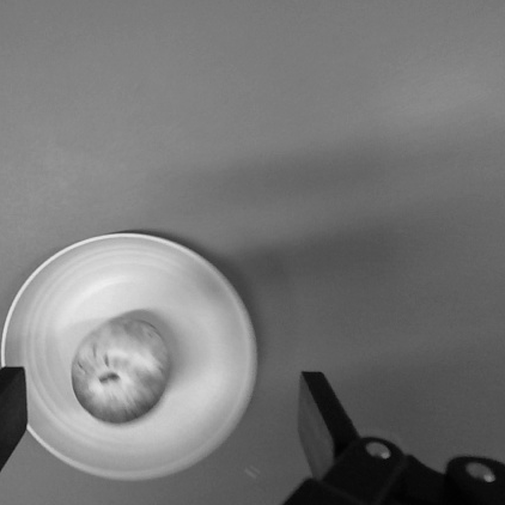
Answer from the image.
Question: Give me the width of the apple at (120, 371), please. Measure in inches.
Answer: 2.7 in

